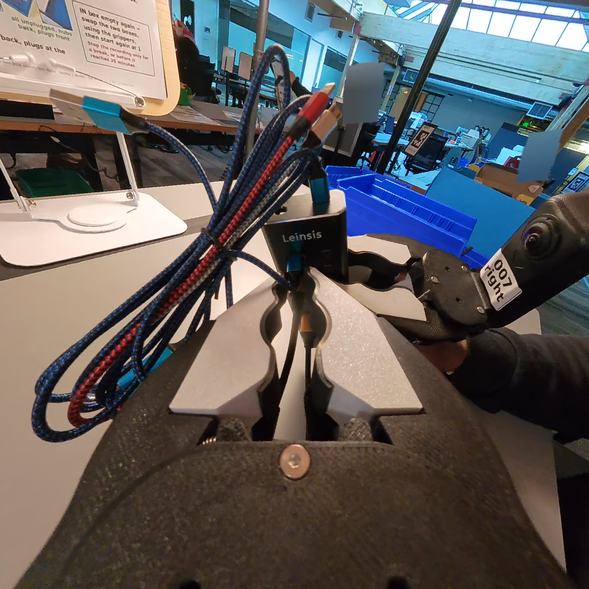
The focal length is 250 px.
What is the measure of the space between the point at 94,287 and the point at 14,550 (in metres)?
0.231

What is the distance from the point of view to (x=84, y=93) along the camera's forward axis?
31.5 cm

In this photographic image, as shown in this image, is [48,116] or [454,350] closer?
[454,350]

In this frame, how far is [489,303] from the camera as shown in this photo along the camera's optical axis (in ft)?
0.646

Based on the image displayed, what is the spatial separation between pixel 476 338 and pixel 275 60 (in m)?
0.291

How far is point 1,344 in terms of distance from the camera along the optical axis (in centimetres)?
22.3

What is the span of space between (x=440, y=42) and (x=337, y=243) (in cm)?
160.4

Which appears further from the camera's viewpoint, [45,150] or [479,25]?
[479,25]

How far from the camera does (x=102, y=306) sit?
10.97 inches

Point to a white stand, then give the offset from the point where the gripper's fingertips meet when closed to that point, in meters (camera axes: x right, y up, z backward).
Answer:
[79, 229], offset (-0.305, 0.077, -0.199)

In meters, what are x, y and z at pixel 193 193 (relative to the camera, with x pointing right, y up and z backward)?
(-0.225, 0.225, -0.549)

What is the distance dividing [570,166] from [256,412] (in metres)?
6.394

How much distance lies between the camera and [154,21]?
1.117 ft

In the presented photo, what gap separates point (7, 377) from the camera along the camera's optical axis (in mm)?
206

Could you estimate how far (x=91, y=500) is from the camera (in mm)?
48

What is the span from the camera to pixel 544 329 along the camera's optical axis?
84.87 inches

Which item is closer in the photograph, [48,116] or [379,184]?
[379,184]

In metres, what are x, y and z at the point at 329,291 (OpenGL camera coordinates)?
(0.016, 0.001, -0.109)
